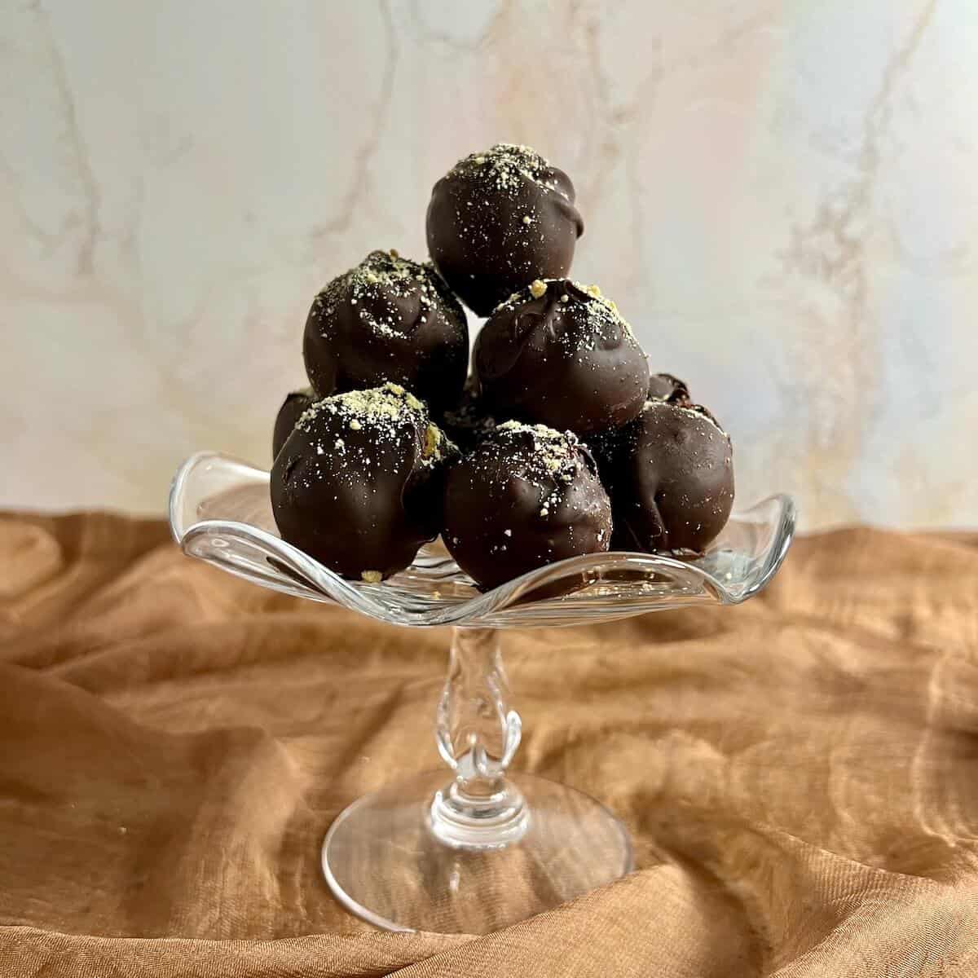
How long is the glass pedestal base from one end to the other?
about 84 mm

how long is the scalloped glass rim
about 141 mm

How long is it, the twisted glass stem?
about 60 mm

